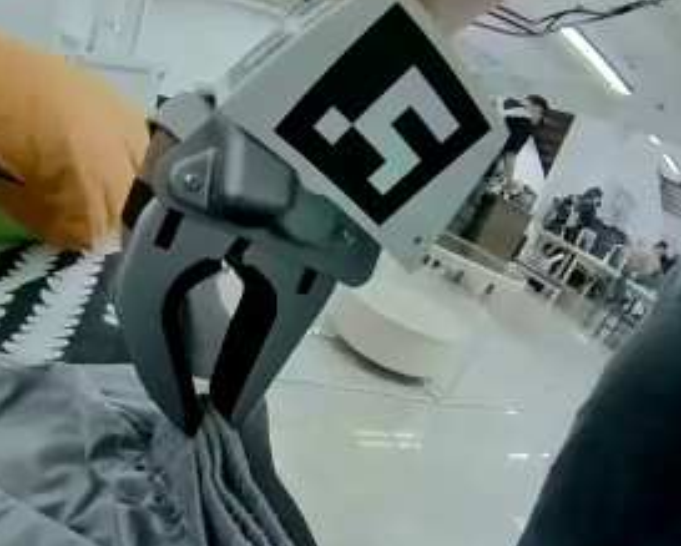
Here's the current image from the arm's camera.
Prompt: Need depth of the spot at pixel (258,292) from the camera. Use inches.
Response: 6.7 in

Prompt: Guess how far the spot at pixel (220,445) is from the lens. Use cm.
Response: 14.0 cm

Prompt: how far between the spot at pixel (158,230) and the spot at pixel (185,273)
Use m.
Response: 0.021 m

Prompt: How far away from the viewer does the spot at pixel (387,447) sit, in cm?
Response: 93.8 cm

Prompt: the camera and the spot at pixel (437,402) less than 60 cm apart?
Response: no

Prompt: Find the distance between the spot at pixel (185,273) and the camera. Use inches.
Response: 5.6 in

